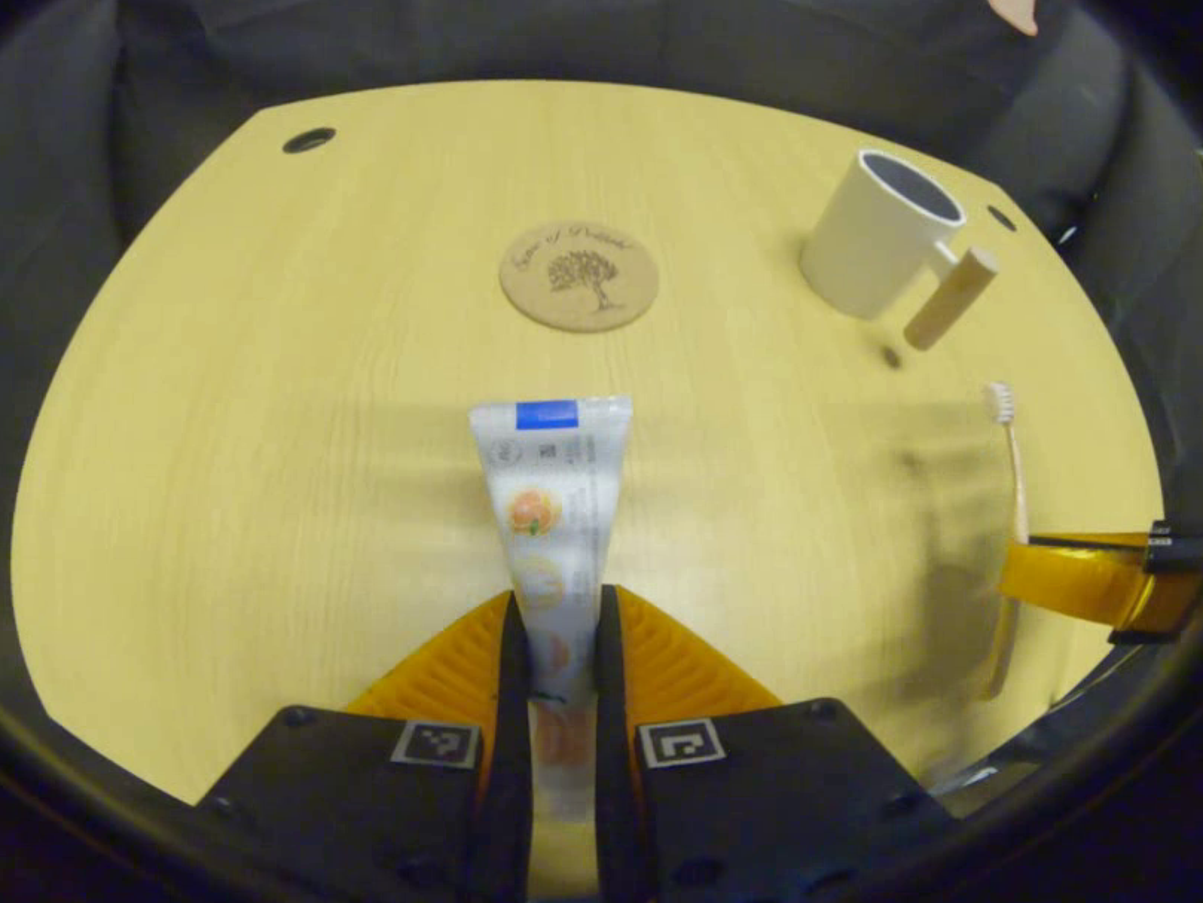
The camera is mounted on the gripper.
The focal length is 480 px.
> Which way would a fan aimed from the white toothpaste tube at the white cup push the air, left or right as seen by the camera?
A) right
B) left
A) right
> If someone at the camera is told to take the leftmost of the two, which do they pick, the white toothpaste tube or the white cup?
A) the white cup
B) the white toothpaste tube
B) the white toothpaste tube
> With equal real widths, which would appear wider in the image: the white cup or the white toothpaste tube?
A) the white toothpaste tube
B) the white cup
A) the white toothpaste tube
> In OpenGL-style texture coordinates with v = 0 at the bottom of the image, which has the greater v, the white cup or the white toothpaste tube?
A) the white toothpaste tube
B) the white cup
B) the white cup
